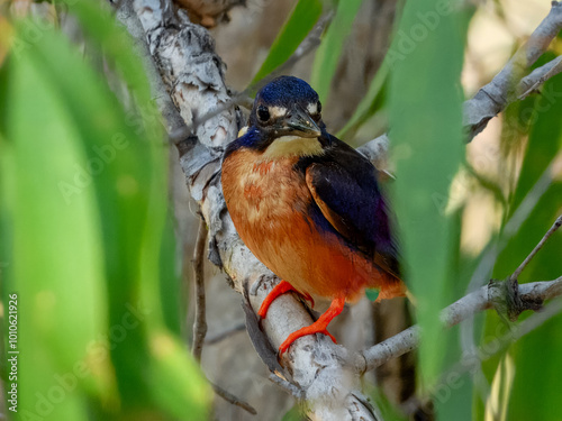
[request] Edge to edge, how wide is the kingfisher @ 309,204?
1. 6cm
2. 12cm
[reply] 1
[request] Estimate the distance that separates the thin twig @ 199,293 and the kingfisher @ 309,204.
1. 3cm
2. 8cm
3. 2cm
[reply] 2
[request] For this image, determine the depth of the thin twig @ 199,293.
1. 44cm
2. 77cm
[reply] 1
